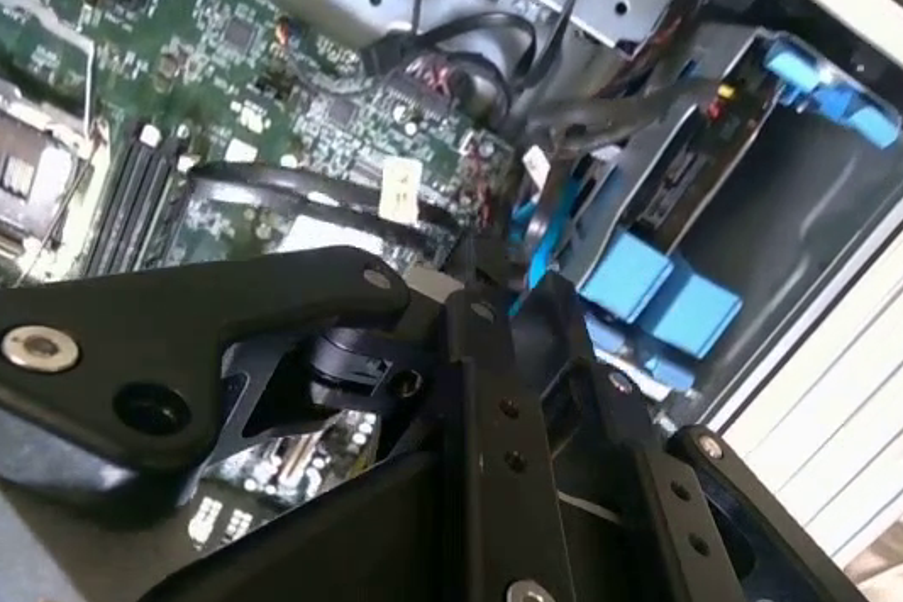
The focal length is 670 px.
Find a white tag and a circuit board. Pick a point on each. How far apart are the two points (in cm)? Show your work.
White tag: pixel (398, 204), depth ~ 22.9 cm
Circuit board: pixel (139, 34), depth ~ 31.7 cm
Offset across the image ~ 16.6 cm
Depth offset = 31.7 - 22.9 = 8.8 cm
Straight-line distance = sqrt(offset across the image**2 + depth offset**2) = sqrt(16.6**2 + 8.8**2) = 18.8 cm
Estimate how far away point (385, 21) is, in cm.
32.8
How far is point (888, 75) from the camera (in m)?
0.197
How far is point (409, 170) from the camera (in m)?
0.231
